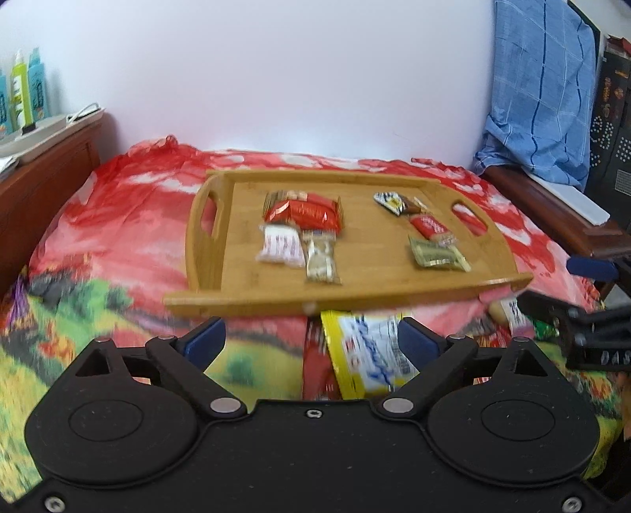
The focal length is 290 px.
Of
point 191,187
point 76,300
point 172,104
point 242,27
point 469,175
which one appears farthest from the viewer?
point 469,175

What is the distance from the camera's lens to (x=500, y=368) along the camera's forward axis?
68mm

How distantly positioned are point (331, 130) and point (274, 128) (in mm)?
133

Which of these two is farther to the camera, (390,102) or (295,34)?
(390,102)

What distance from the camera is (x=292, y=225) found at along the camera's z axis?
11.81 inches

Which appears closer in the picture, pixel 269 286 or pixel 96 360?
pixel 96 360

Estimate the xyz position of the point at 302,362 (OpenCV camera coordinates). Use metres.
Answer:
(-0.008, 0.085, 0.209)

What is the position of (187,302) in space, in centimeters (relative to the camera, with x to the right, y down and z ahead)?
(-9.5, 4.1, 20.6)

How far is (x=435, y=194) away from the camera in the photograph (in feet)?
1.431

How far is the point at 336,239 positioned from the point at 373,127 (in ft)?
1.461

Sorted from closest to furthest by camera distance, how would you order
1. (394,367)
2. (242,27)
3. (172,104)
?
(394,367) → (242,27) → (172,104)

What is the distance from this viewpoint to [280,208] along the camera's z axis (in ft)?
0.988

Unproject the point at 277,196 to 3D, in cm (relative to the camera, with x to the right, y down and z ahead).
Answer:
(-4.2, -6.0, 33.0)

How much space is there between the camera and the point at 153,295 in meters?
0.239

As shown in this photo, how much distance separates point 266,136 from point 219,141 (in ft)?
0.353

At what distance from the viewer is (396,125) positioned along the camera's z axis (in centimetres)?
65.0

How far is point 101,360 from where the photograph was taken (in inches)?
2.94

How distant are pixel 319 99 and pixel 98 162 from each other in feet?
1.672

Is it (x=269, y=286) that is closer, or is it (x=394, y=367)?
(x=394, y=367)

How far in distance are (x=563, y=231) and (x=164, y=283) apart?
2.181 feet

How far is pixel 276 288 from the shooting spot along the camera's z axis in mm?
251

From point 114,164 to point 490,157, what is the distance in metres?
0.893

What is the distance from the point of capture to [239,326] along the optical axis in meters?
0.226
